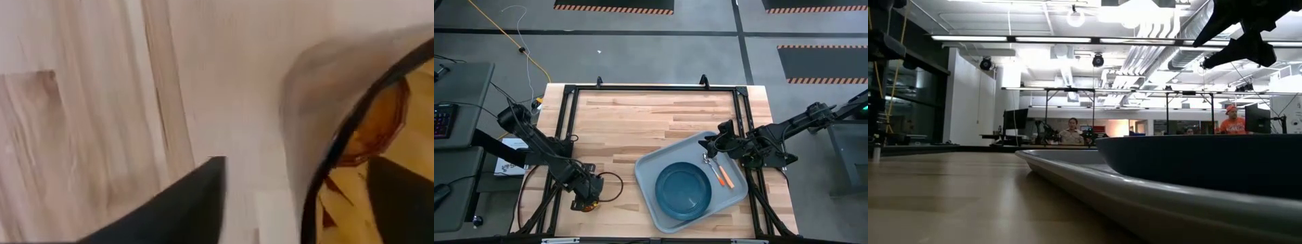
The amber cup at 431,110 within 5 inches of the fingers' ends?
yes

